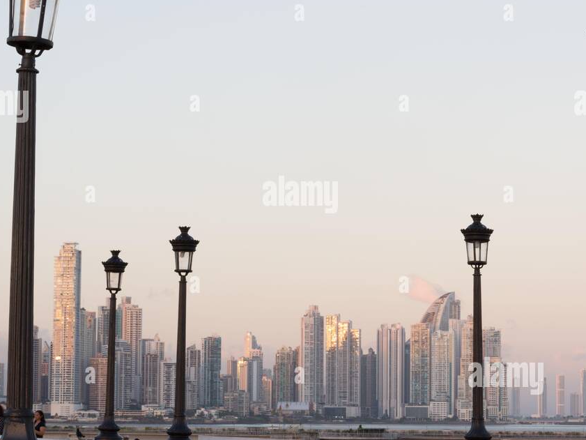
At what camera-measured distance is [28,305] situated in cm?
1154

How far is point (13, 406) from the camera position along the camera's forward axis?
454 inches

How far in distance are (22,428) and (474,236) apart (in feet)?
47.6

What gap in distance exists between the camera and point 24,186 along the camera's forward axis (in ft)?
38.4

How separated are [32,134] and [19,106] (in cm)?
38

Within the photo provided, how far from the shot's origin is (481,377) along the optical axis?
22.3 m

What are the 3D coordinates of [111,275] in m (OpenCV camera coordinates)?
(-4.26, 1.31, 29.41)

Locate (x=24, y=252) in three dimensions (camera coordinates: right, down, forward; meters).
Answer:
(-2.50, 0.31, 11.68)

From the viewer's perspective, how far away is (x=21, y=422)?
11434mm

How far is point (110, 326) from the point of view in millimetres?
29746

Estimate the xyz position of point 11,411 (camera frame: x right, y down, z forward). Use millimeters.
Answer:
(-2597, 1768, 11529)

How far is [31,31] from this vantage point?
1199 centimetres

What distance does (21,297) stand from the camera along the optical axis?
11.5 m

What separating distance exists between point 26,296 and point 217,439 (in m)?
33.6

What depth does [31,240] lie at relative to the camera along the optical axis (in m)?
11.7
